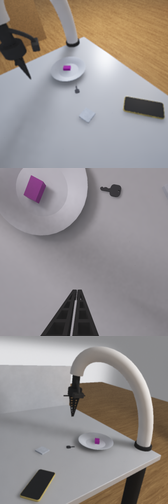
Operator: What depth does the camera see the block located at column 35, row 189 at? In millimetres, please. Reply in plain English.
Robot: The range from the camera to the block located at column 35, row 189 is 187 mm.
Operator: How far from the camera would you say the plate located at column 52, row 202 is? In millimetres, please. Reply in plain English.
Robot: The distance between the camera and the plate located at column 52, row 202 comes out to 205 mm.
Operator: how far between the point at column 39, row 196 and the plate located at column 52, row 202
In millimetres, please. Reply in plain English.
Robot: distance from the point at column 39, row 196 to the plate located at column 52, row 202 is roughly 26 mm
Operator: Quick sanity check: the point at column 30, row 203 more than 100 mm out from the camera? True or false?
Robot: true
